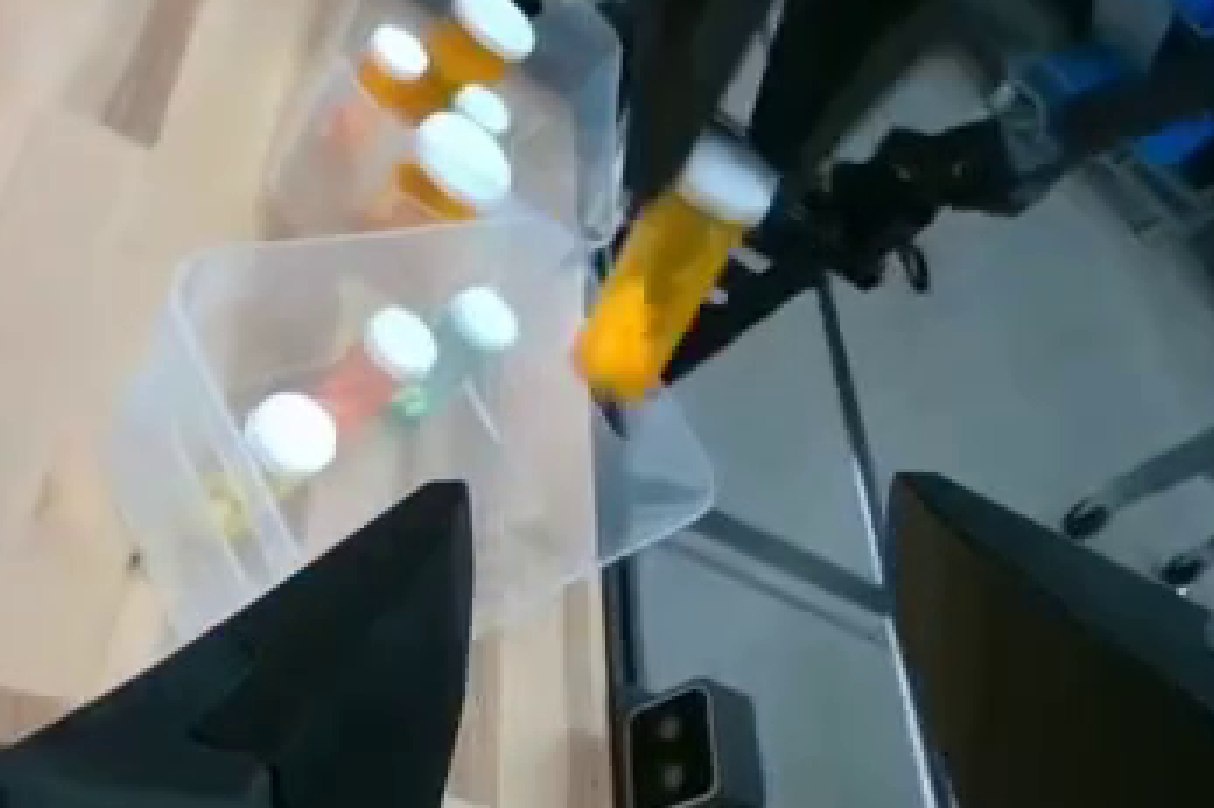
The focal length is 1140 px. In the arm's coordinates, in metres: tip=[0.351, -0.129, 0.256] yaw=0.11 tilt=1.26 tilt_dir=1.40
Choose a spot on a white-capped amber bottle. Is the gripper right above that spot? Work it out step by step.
White-capped amber bottle: at (655, 288)
Spot straight below the gripper: below the image
Offset right in the image ≈ 0.065 m
Offset up in the image ≈ 0.133 m
Image right, in the arm's axes = (cos(yaw), sin(yaw)) = (cos(0.11), sin(0.11)) = (0.994, 0.110)
Image up, in the arm's axes = (-sin(yaw), cos(yaw)) = (-0.110, 0.994)
Move = offset right × image right + offset up × image up = 0.065 × (0.994, 0.110) + 0.133 × (-0.110, 0.994) = (0.050, 0.139) m
Goal = tip + move = (0.351, -0.129) + (0.050, 0.139) = (0.401, 0.010) m
Length of the move = √(0.050² + 0.139²) = 0.148 m
Lined up (within 0.02 m)? 0.148 ≥ 0.02, so no
